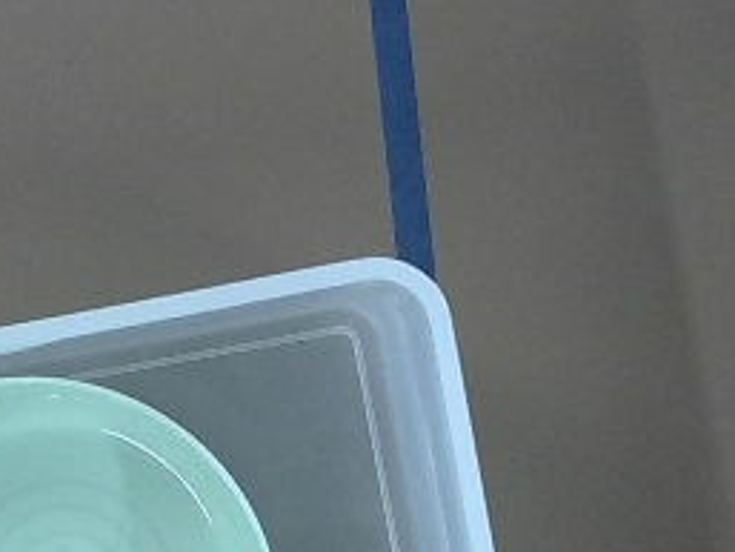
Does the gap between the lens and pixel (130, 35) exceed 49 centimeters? no
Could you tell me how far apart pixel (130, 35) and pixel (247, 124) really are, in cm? 4.0 centimeters
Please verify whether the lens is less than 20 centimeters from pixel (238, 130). no
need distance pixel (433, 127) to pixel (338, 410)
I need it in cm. 8.1 centimeters
